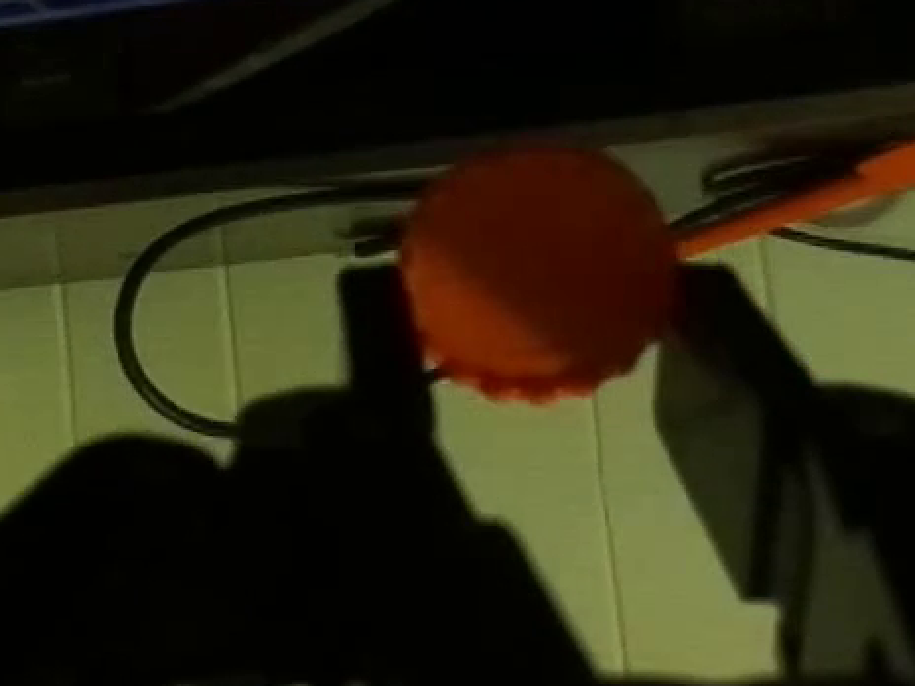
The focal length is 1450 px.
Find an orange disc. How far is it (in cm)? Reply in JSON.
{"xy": [535, 249], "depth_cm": 15.6}
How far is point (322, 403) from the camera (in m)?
0.134
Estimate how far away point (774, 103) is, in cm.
36.9
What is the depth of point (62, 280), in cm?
67.0
